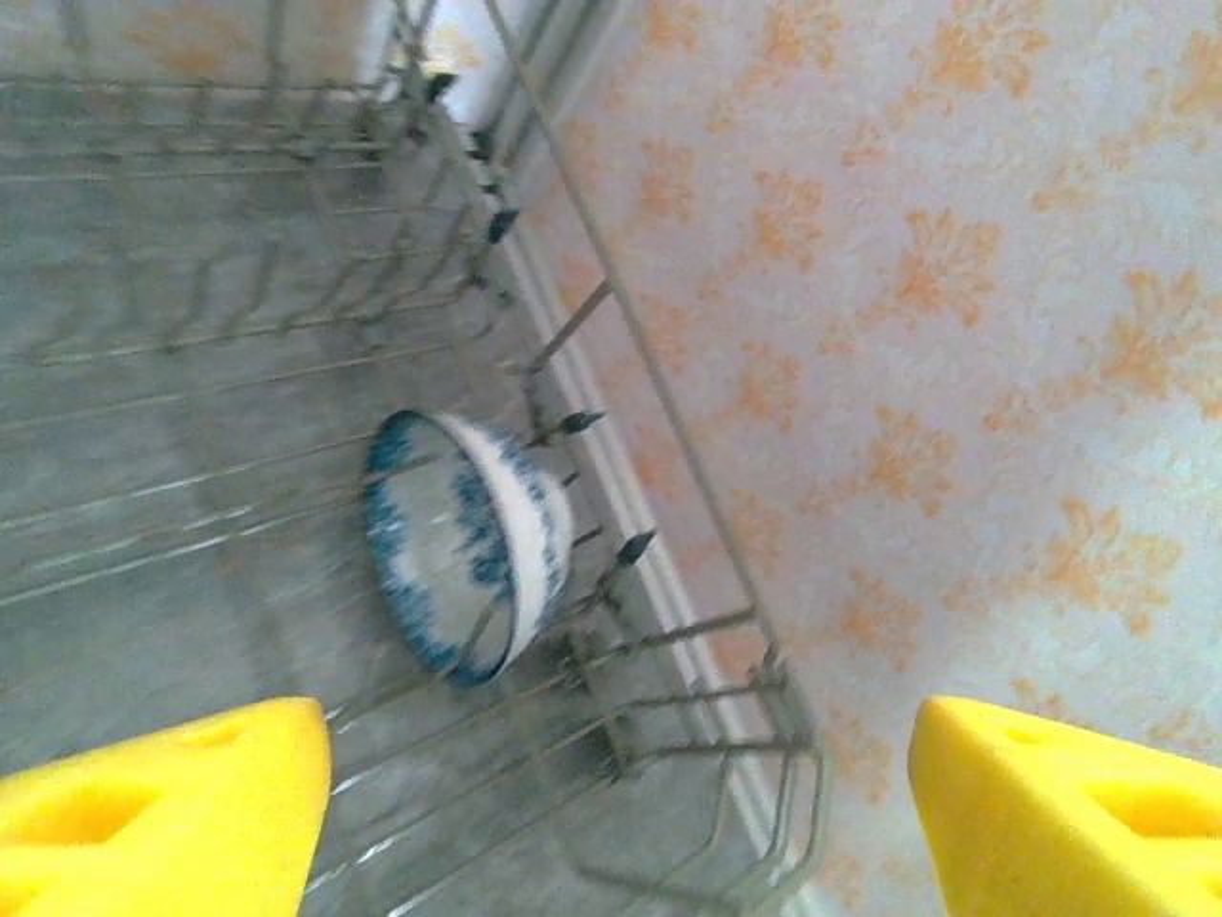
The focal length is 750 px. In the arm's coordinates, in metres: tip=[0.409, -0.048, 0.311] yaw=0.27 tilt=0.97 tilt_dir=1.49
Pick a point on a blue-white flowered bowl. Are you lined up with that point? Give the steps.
Blue-white flowered bowl: at (468, 530)
Going straight down, the gripper lands at: (328, 778)
Gap right in the image ~ 0.042 m
Gap up in the image ~ 0.110 m
Image right, in the arm's axes = (cos(yaw), sin(yaw)) = (cos(0.27), sin(0.27)) = (0.964, 0.267)
Image up, in the arm's axes = (-sin(yaw), cos(yaw)) = (-0.267, 0.964)
Move = gap right * image right + gap up * image up = 0.042 * (0.964, 0.267) + 0.110 * (-0.267, 0.964) = (0.011, 0.117) m
New position = tip + move = (0.409, -0.048) + (0.011, 0.117) = (0.420, 0.069) m
Length of the move = sqrt(0.011**2 + 0.117**2) = 0.118 m
Lined up (within 0.02 m)? 0.118 >= 0.02, so no
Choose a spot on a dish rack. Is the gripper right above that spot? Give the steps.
Dish rack: at (252, 272)
Going straight down, the gripper lands at: (328, 778)
Gap right in the image ~ -0.078 m
Gap up in the image ~ 0.253 m
Image right, in the arm's axes = (cos(yaw), sin(yaw)) = (cos(0.27), sin(0.27)) = (0.964, 0.267)
Image up, in the arm's axes = (-sin(yaw), cos(yaw)) = (-0.267, 0.964)
Move = gap right * image right + gap up * image up = -0.078 * (0.964, 0.267) + 0.253 * (-0.267, 0.964) = (-0.143, 0.223) m
New position = tip + move = (0.409, -0.048) + (-0.143, 0.223) = (0.266, 0.175) m
Length of the move = sqrt((-0.143)**2 + 0.223**2) = 0.265 m
Lined up (within 0.02 m)? 0.265 >= 0.02, so no
